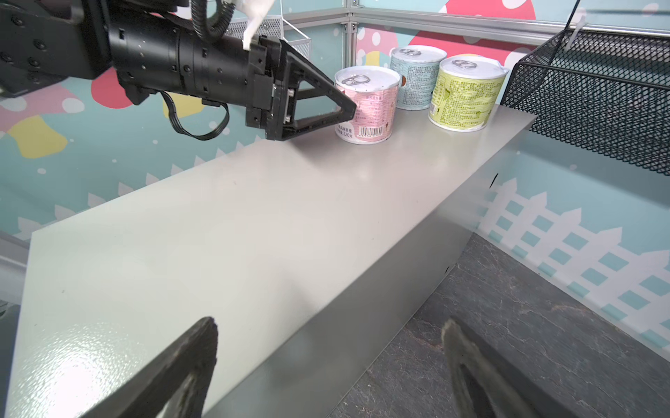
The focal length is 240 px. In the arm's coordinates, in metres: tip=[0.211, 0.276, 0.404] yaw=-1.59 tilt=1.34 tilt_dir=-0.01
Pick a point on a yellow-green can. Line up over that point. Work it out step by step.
Yellow-green can: pixel (471, 77)
Spot straight below the gripper: (328, 371)
Gap right in the image ≈ 0.160 m
Gap up in the image ≈ 0.239 m
Image right, in the arm's axes = (cos(yaw), sin(yaw)) = (cos(-1.59), sin(-1.59)) = (-0.019, -1.000)
Image up, in the arm's axes = (-sin(yaw), cos(yaw)) = (1.000, -0.019)
Move = gap right × image right + gap up × image up = 0.160 × (-0.019, -1.000) + 0.239 × (1.000, -0.019) = (0.236, -0.165) m
Target = tip + move = (0.211, 0.276) + (0.236, -0.165) = (0.447, 0.111) m
Distance to move = √(0.236² + (-0.165)²) = 0.288 m
Lined up to begin with (within 0.02 m)? 0.288 ≥ 0.02, so no
